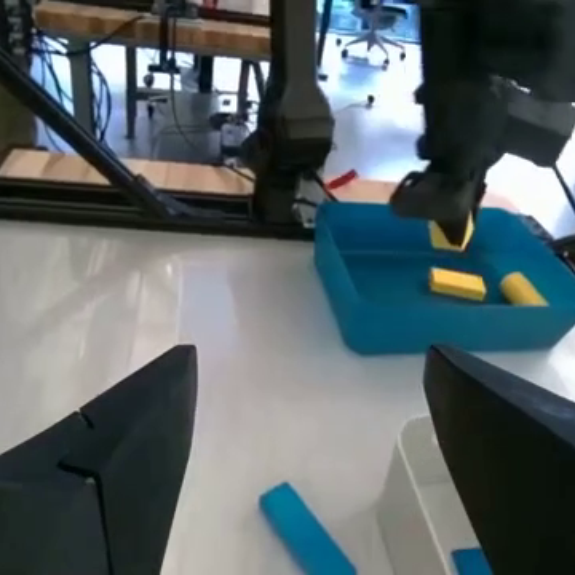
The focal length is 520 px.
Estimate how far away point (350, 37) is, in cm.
431.0
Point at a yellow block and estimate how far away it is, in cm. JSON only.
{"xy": [449, 281], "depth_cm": 58.2}
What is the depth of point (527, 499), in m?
0.074
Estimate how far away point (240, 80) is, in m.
2.838
